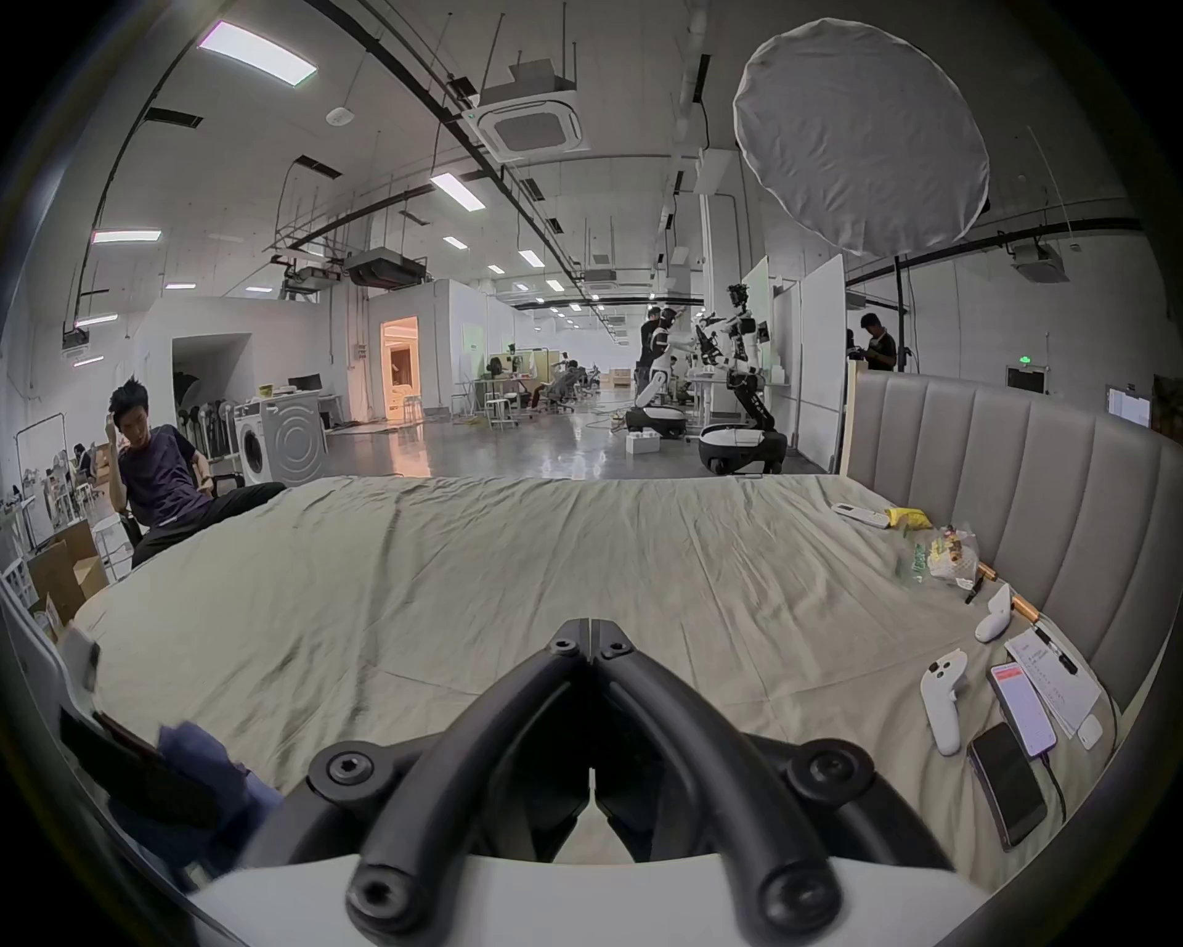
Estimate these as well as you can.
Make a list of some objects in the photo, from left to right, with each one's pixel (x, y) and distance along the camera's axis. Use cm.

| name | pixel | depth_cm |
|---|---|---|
| ceiling air conditioner | [384, 268] | 521.9 |
| ceiling air conditioner | [602, 281] | 701.0 |

